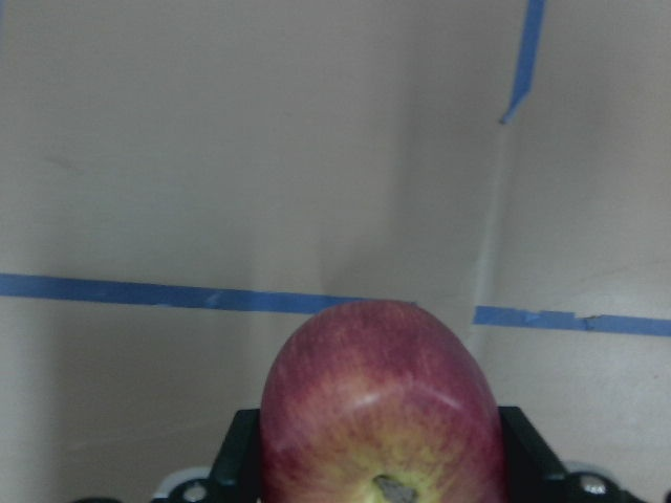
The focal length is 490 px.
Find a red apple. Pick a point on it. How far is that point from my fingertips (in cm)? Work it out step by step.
Where the fingertips would meet: pixel (376, 427), depth ≈ 16.0 cm
Red apple: pixel (381, 413), depth ≈ 13.6 cm
Forward = object depth − fingertip depth = 13.6 − 16.0 = -2.4 cm
Right of the fingertips ≈ 0.0 cm
Down from the fingertips ≈ -1.3 cm
Distance = √(forward² + right² + down²) = √((-2.4)² + 0.0² + (-1.3)²) = 2.7 cm
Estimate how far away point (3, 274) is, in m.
0.213
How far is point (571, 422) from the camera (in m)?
0.276
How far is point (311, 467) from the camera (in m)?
0.136
